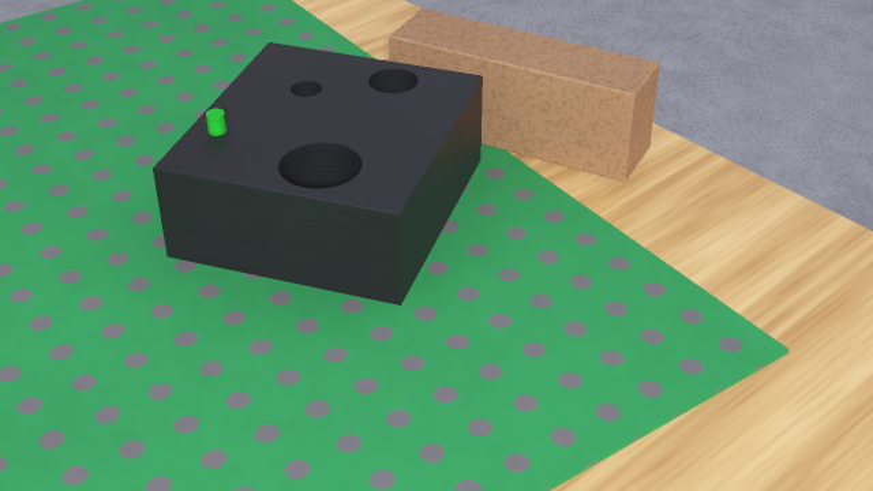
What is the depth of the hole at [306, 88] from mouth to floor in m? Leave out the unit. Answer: 0.007
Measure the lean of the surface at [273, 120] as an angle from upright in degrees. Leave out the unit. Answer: 90
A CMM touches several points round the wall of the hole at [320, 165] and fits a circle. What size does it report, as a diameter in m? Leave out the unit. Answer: 0.032
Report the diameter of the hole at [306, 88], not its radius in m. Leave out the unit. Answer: 0.013
